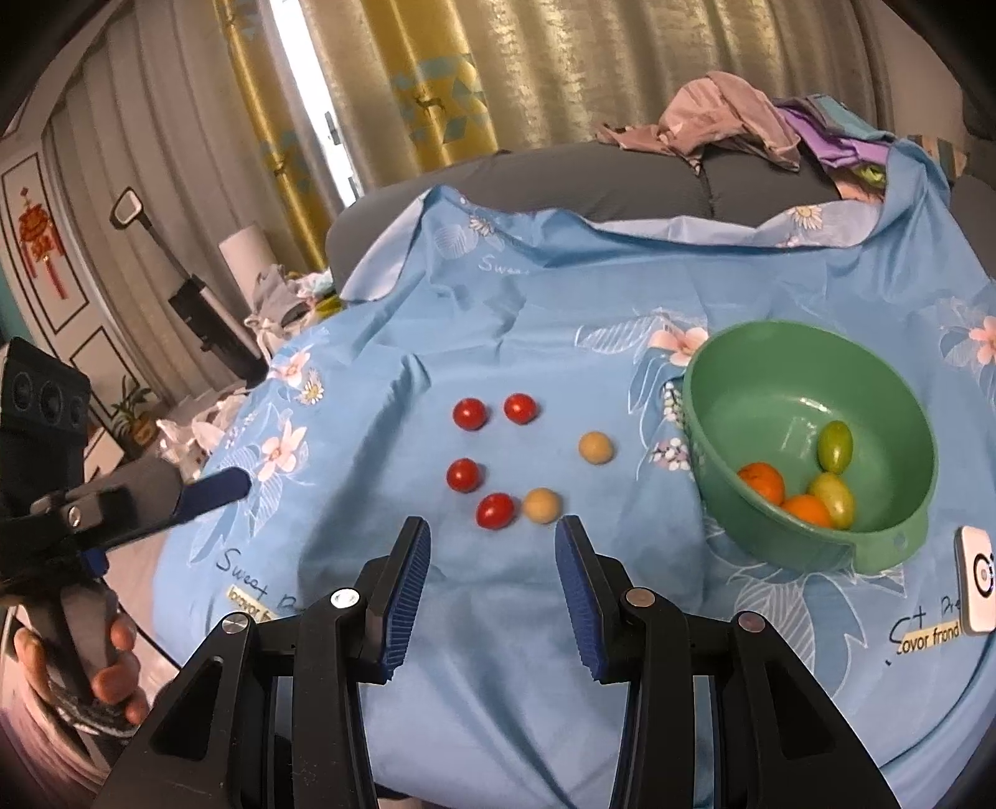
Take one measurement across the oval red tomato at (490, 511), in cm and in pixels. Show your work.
True span ≈ 2.8 cm
Edges: (476, 511), (515, 511)
Span in pixels = 515 − 476 = 39 px
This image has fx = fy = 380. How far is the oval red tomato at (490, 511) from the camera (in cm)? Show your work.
Depth = focal length × true span ÷ span in pixels = 380 × 2.8 ÷ 39 = 27.3 cm
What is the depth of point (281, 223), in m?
1.07
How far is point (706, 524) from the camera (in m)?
0.23
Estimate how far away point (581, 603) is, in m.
0.08
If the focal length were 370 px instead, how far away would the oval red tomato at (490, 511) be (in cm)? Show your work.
Depth = focal length × true span ÷ span in pixels = 370 × 2.8 ÷ 39 = 26.6 cm
